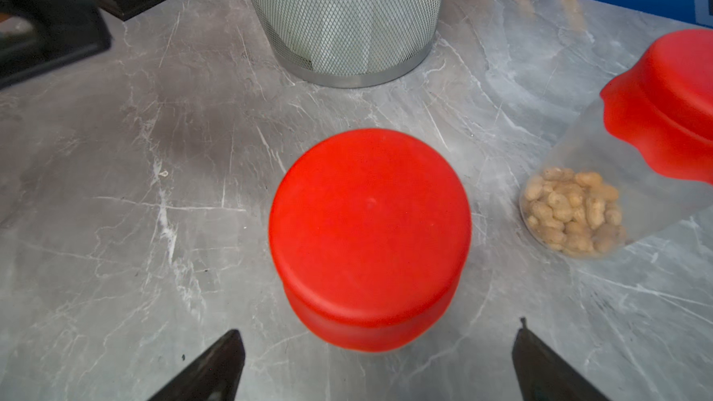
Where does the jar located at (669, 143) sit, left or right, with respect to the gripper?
Right
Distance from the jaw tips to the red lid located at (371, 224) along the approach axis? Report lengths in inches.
0.4 in
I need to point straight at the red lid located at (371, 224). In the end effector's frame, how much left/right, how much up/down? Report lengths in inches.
0.1 in left, 1.6 in up
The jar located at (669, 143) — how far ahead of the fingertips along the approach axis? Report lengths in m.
0.052 m
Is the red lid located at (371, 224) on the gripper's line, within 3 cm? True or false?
False
